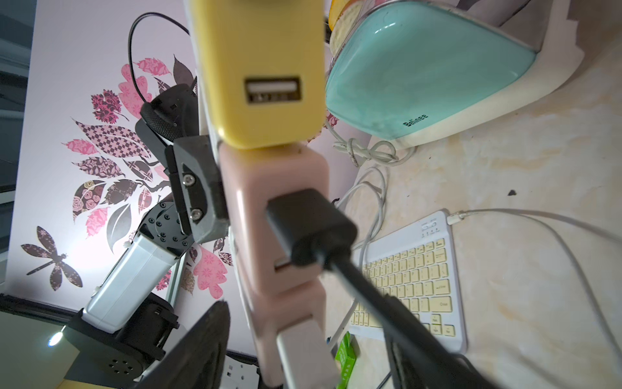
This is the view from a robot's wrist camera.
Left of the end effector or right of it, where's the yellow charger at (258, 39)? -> Pretty sure it's left.
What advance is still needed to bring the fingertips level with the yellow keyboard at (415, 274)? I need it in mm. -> Roughly 159 millimetres.
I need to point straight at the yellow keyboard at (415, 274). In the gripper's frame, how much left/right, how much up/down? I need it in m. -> Move the gripper 0.155 metres to the right and 0.149 metres down.
